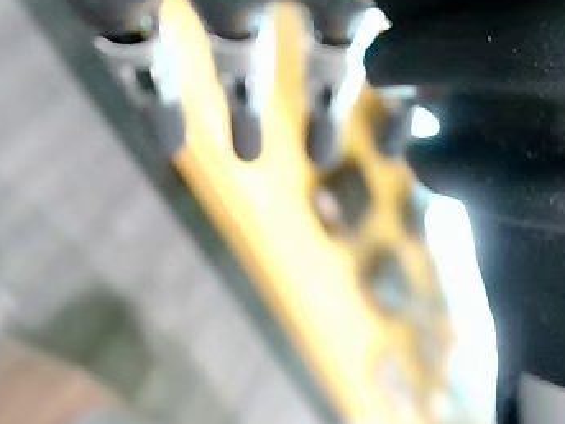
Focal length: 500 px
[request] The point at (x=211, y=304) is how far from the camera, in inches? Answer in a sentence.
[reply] The range from the camera to the point at (x=211, y=304) is 33 in.
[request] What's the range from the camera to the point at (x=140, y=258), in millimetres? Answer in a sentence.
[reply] The distance from the camera to the point at (x=140, y=258) is 713 mm.
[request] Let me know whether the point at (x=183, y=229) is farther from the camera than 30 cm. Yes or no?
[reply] yes
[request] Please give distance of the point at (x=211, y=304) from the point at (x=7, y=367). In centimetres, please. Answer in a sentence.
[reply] The actual distance between the point at (x=211, y=304) and the point at (x=7, y=367) is close to 37 cm.
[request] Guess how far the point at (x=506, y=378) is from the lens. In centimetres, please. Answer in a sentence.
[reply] The distance between the lens and the point at (x=506, y=378) is 8 cm.
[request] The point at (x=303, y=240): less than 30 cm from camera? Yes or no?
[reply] no
